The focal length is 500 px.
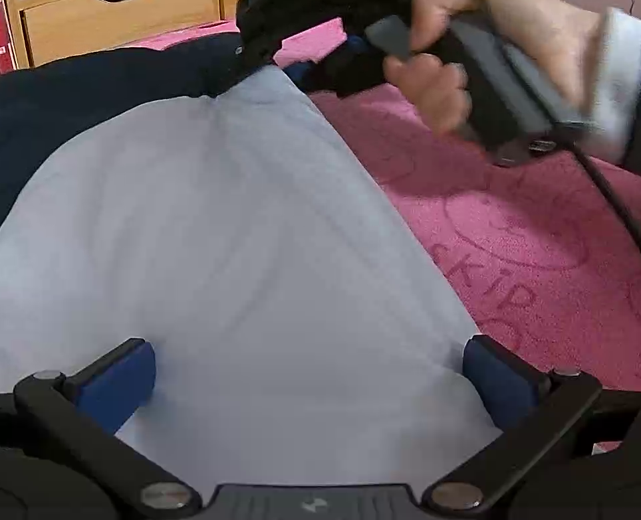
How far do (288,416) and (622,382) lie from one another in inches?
4.85

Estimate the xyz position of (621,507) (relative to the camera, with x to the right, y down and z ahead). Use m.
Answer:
(0.041, 0.035, 0.053)

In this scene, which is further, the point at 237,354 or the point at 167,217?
the point at 167,217

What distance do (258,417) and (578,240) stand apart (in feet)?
0.582

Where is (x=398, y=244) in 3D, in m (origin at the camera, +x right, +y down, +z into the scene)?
(0.027, -0.005, 0.172)

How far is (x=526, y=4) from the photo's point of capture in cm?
17.9

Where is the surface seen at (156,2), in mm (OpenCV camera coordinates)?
(-182, -283, 475)

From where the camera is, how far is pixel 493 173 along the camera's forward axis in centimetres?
26.9

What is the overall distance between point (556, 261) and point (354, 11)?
0.541ft

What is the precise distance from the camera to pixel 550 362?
6.50 inches

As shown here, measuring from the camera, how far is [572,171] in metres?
0.274

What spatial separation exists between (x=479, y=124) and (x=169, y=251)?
0.424 ft

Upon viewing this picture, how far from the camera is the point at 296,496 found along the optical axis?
63 millimetres

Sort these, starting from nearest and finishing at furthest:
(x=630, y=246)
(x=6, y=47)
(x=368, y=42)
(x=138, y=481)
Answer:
(x=138, y=481), (x=630, y=246), (x=368, y=42), (x=6, y=47)

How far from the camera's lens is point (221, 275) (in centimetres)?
16.3

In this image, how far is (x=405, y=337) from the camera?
14.6 centimetres

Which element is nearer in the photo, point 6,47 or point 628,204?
point 628,204

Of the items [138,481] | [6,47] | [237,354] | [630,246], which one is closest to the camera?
[138,481]

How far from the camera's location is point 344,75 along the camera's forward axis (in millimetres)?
290

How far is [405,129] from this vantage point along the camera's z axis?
1.009 ft

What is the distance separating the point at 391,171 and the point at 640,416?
21.0 centimetres

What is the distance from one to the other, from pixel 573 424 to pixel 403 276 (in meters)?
0.091

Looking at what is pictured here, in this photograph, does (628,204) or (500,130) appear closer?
(500,130)
